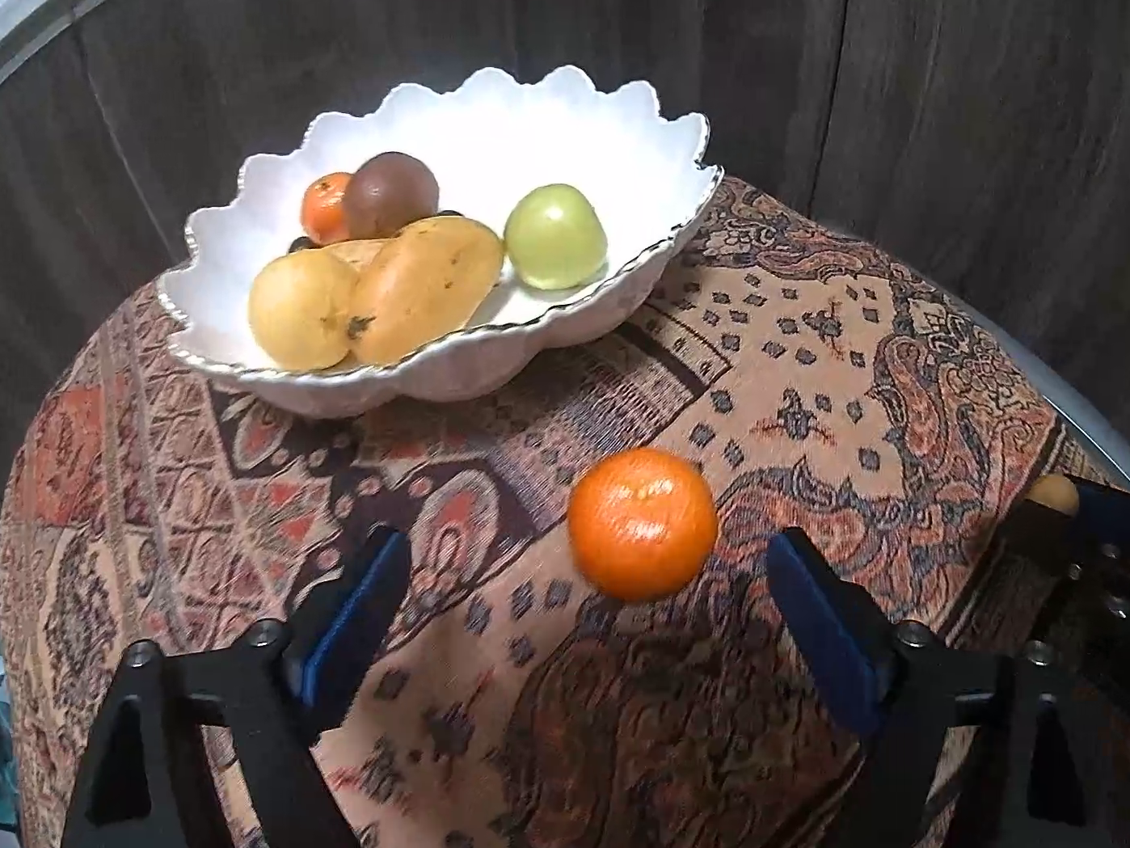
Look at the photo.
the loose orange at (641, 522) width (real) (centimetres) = 4
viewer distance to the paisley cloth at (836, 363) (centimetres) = 20
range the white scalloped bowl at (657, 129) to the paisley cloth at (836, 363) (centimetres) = 15
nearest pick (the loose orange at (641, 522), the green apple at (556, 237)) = loose orange
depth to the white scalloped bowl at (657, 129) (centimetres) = 24
